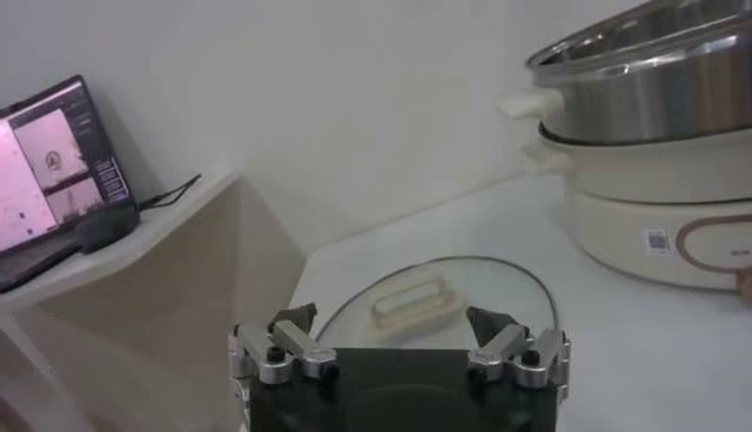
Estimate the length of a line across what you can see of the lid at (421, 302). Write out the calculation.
Physical size ≈ 26.5 cm
Endpoints: (344, 302), (554, 302)
Size in pixels = 554 − 344 = 210 px
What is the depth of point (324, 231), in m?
0.765
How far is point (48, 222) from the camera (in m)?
0.720
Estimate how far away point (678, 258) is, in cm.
32.1
